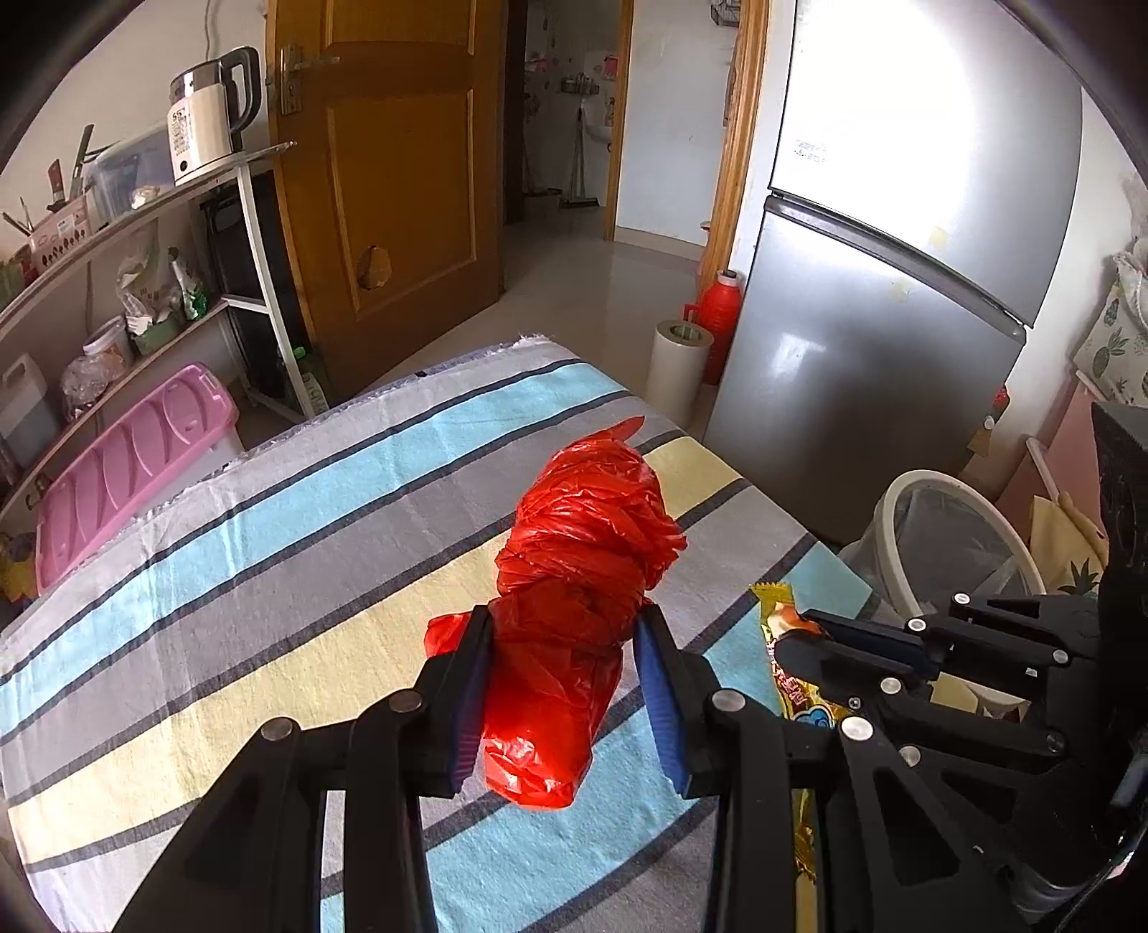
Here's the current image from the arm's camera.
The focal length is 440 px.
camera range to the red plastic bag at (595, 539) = 0.113 m
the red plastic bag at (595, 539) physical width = 0.038 m
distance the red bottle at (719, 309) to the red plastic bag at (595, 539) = 1.082 m
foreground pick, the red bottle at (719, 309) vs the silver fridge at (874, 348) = the silver fridge
